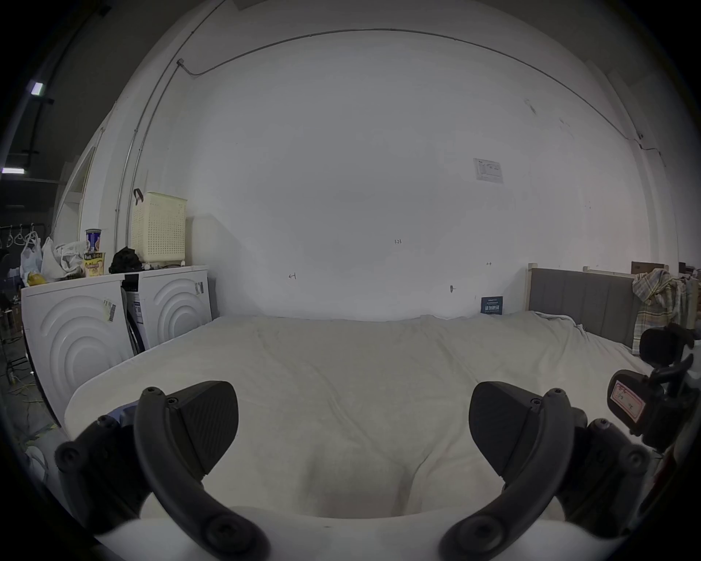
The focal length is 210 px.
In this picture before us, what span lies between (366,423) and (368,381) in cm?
16.6

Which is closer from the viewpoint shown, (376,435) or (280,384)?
(376,435)

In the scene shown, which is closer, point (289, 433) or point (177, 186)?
point (289, 433)

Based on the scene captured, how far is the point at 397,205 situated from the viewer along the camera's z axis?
1.158 metres

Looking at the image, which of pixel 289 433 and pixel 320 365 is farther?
pixel 320 365

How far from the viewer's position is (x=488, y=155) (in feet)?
3.439

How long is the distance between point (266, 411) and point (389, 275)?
96.9 centimetres

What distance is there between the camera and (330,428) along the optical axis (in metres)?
0.358

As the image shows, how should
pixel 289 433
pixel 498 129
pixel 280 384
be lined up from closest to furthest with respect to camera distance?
pixel 289 433 → pixel 280 384 → pixel 498 129

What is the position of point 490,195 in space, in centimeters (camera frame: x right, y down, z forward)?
(90.5, -55.8, 108.5)

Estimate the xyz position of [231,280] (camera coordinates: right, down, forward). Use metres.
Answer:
(-0.839, -0.004, 1.311)

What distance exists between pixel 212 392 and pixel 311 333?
0.891 meters

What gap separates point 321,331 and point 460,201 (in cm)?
110.9

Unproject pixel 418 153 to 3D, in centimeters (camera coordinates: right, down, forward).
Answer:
(42.4, -80.3, 110.6)

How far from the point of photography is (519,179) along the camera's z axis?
1.039m

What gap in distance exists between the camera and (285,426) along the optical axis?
1.170ft

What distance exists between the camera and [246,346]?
0.734m

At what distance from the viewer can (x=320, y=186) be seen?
1.192 meters

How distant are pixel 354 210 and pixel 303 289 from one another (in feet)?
1.858

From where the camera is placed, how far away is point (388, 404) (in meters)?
0.434

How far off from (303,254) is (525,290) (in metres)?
1.501

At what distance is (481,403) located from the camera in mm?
72

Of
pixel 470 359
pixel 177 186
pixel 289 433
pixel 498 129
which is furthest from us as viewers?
pixel 177 186
